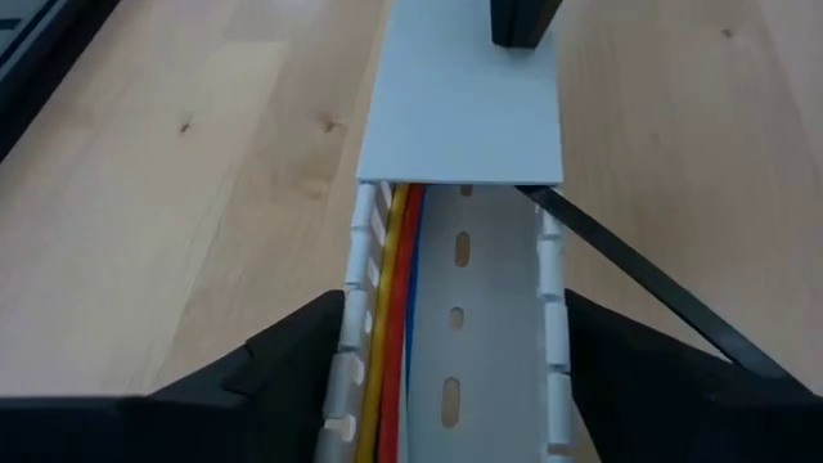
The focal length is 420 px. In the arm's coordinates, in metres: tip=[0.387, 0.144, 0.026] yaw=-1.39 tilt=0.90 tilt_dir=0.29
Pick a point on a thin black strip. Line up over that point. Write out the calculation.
Thin black strip: pixel (747, 354)
Spot straight below the gripper: (458, 336)
Gap right in the picture ≈ 0.049 m
Gap up in the picture ≈ -0.022 m
Picture right, in the arm's axes = (cos(yaw), sin(yaw)) = (cos(-1.39), sin(-1.39)) = (0.180, -0.984)
Picture up, in the arm's axes = (-sin(yaw), cos(yaw)) = (0.984, 0.180)
Move = gap right × picture right + gap up × picture up = 0.049 × (0.180, -0.984) + (-0.022) × (0.984, 0.180) = (-0.013, -0.052) m
Target = tip + move = (0.387, 0.144) + (-0.013, -0.052) = (0.374, 0.092) m
Length of the move = √((-0.013)² + (-0.052)²) = 0.054 m
Lined up already (within 0.02 m)? 0.054 ≥ 0.02, so no
